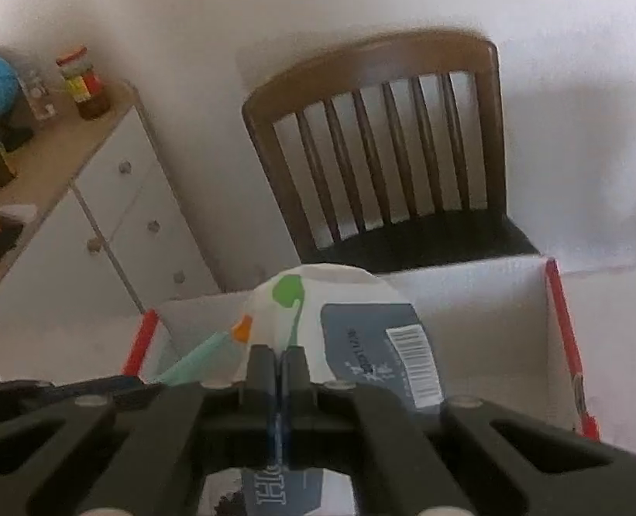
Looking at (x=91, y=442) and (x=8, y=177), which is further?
(x=8, y=177)

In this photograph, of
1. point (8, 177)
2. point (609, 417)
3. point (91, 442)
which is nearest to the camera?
point (91, 442)

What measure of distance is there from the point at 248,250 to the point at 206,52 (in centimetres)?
47.1

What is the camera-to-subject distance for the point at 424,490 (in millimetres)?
66

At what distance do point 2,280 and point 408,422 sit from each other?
71.1 centimetres

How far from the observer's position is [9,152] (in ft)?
3.32

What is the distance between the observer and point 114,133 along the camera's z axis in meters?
0.98

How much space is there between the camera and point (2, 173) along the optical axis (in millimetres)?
888

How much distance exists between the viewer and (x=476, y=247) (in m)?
1.02

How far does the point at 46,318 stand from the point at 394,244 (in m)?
0.63

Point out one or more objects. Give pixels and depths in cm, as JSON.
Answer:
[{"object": "packet", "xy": [361, 336], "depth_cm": 14.3}]

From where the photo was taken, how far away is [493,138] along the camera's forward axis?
0.99 m

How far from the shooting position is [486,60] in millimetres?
903

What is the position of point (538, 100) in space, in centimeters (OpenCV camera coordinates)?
(42.2, -29.1, 101.0)

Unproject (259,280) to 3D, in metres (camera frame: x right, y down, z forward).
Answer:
(-0.137, 0.053, 1.361)

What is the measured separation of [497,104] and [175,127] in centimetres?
62.5

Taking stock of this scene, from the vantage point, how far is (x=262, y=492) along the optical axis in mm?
122

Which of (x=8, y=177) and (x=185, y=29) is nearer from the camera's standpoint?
(x=8, y=177)
